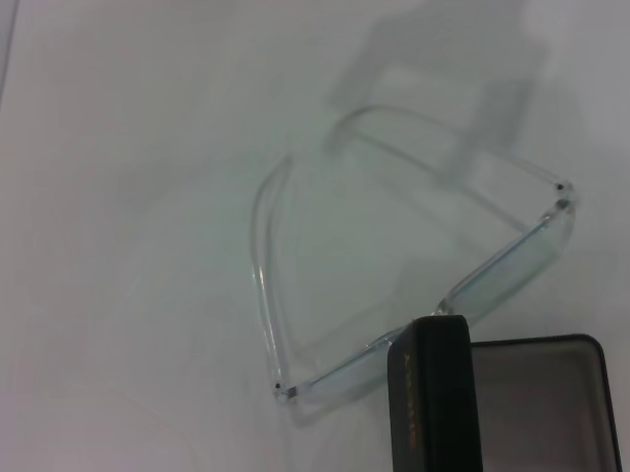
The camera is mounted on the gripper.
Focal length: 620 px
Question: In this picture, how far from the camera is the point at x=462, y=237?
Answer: I'd estimate 33.3 cm.

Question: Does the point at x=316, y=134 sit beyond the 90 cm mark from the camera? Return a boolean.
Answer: false

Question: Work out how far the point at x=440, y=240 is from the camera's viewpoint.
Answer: It's roughly 33.7 cm from the lens.

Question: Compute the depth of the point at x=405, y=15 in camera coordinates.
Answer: 37.5 cm or so.

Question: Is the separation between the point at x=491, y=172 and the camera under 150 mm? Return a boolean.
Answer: false

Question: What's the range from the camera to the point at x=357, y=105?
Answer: Close to 37.5 cm.

